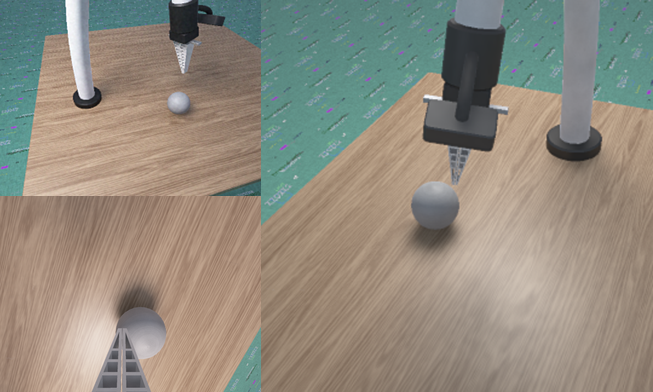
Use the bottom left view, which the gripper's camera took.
point (243, 367) camera distance ... 140 cm
viewer distance to point (103, 334) ... 25 cm
point (83, 338) depth estimate ... 24 cm
depth at the ball located at (144, 330) ... 19 cm
